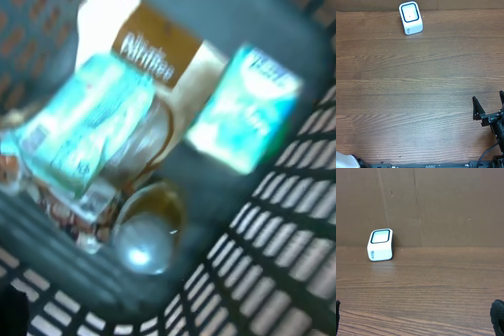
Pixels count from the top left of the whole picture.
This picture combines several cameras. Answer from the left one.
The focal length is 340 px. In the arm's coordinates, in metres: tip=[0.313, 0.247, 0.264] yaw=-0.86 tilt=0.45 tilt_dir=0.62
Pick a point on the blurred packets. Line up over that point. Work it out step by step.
Blurred packets: at (83, 129)
Where the gripper would land: (173, 247)
Gap right in the picture ~ -0.072 m
Gap up in the picture ~ 0.078 m
Picture right, in the arm's axes = (cos(yaw), sin(yaw)) = (cos(-0.86), sin(-0.86)) = (0.652, -0.758)
Picture up, in the arm's axes = (-sin(yaw), cos(yaw)) = (0.758, 0.652)
Move = gap right * picture right + gap up * picture up = -0.072 * (0.652, -0.758) + 0.078 * (0.758, 0.652) = (0.012, 0.105) m
Target = tip + move = (0.313, 0.247) + (0.012, 0.105) = (0.325, 0.352) m
Length of the move = sqrt(0.012**2 + 0.105**2) = 0.106 m
Lined up before the move (within 0.02 m)? 0.106 >= 0.02, so no
